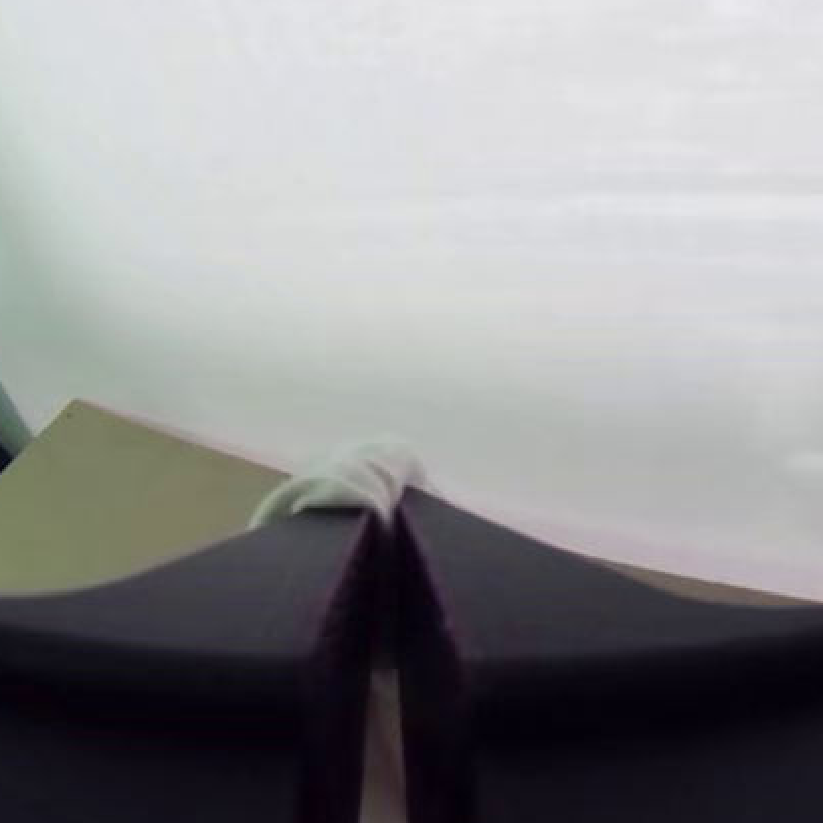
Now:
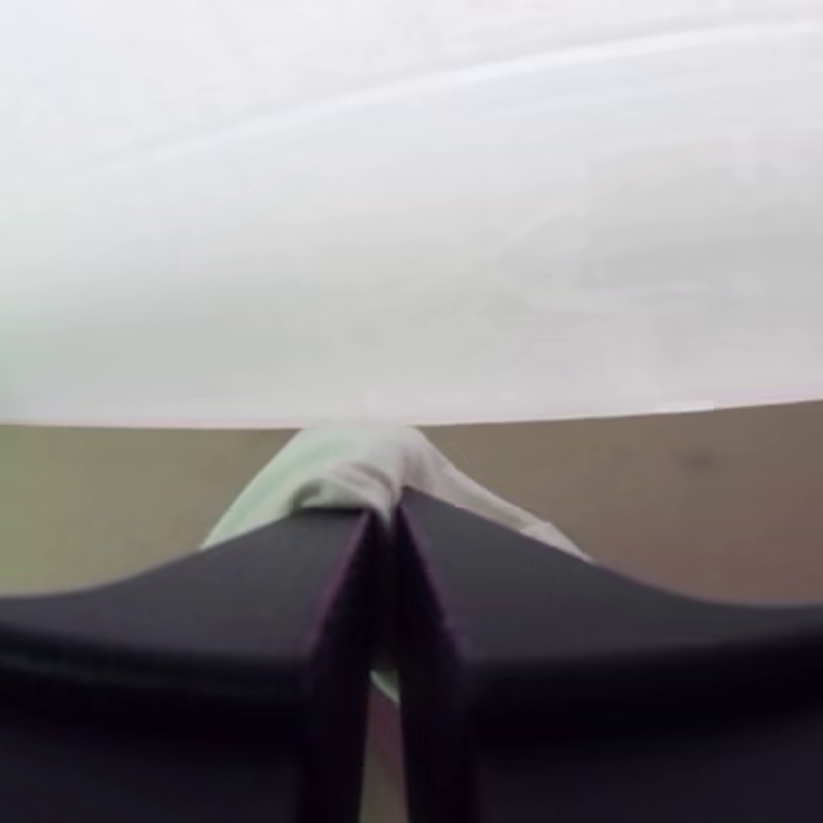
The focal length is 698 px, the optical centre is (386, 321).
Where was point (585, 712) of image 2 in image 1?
on the gripper
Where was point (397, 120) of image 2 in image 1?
[665, 277]
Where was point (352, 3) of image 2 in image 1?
[644, 145]
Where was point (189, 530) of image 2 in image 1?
hidden
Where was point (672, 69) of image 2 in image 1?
out of view
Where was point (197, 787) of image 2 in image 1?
on the gripper
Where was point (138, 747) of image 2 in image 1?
on the gripper
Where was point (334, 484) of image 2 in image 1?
on the gripper
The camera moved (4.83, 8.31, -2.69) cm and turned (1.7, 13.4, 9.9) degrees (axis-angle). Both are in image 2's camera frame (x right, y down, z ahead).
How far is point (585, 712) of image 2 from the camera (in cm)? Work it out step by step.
Same point in image 1: it moves with the camera, so can't triangulate
Estimated depth ≈ 3.7 cm
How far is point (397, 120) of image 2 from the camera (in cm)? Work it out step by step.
Same point in image 1: (665, 277)
Lens distortion: too large to triangulate
Estimated depth ≈ 37.5 cm
